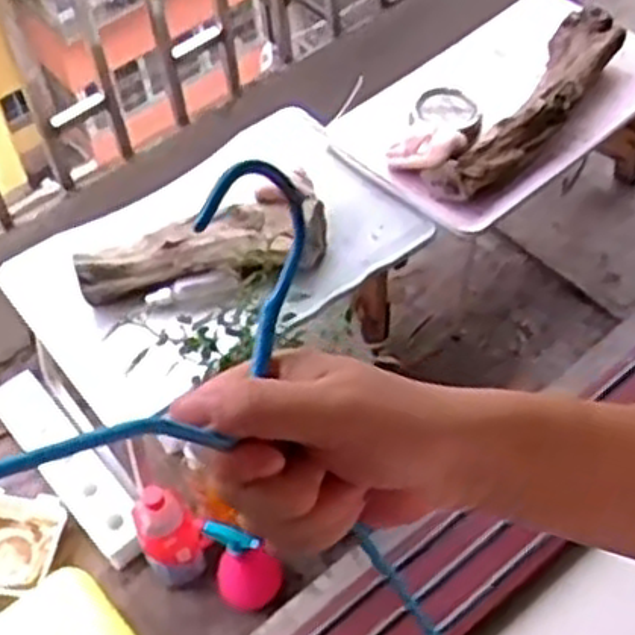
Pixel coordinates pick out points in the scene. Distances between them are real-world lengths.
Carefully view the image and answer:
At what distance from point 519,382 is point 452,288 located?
21.6 centimetres

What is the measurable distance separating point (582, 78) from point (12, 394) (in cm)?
108.1

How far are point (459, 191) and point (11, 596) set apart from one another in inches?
35.78

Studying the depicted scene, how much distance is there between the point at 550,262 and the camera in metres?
1.864

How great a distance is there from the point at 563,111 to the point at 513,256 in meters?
0.308

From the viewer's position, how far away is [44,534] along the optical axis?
1571mm

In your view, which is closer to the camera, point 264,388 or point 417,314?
point 264,388

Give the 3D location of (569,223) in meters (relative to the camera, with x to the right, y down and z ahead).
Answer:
(0.464, -0.173, 1.841)

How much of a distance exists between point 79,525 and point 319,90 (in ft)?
2.957

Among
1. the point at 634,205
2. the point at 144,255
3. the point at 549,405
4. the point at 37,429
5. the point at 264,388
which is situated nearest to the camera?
the point at 264,388

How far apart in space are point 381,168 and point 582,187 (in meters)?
0.500

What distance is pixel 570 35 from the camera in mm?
1654

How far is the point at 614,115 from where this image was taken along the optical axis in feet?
5.560

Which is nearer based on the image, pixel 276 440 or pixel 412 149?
pixel 276 440

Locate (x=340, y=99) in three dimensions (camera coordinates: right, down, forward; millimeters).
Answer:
(43, -408, 1879)

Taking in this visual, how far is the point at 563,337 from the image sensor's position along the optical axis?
68.29 inches

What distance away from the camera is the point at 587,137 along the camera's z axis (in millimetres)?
1657

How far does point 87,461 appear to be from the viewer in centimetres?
157.0

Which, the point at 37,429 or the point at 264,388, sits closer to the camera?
the point at 264,388

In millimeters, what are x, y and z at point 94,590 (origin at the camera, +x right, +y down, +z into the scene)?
(-320, 392, 1428)

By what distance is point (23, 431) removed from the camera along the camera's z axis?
5.388ft

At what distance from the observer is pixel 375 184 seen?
1.567 metres

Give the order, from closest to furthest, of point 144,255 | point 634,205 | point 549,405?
point 549,405
point 144,255
point 634,205
